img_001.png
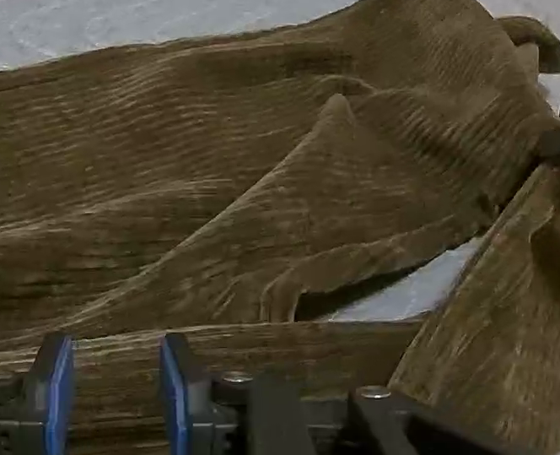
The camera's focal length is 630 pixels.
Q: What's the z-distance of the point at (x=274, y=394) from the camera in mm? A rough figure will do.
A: I'd estimate 103 mm.
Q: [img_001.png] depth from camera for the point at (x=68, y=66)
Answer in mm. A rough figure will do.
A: Looks like 392 mm.
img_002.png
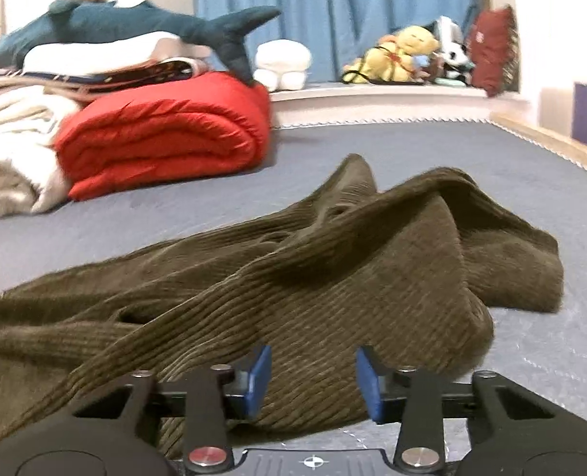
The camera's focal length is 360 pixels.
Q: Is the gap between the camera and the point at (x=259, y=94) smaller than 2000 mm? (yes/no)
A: yes
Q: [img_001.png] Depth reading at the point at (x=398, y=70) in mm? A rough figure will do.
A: It's about 529 mm away.
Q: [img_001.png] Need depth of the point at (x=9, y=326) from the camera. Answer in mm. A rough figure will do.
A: I'd estimate 255 mm.
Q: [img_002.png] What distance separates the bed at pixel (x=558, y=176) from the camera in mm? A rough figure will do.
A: It's about 649 mm away.
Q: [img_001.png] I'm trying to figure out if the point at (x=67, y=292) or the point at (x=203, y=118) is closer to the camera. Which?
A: Going with the point at (x=67, y=292).
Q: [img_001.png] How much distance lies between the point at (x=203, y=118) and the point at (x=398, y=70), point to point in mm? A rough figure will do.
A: Estimated: 207 mm.
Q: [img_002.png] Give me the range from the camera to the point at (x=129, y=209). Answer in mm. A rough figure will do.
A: Depth: 751 mm.
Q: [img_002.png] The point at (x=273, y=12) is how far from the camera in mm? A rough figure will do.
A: Looks like 849 mm.
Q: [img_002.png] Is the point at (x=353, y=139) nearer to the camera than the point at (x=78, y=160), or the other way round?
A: It's the point at (x=78, y=160).
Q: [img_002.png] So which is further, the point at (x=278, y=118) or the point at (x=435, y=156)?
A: That would be the point at (x=278, y=118).
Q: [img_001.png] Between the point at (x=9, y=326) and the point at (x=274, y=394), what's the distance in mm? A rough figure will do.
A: That's roughly 192 mm.
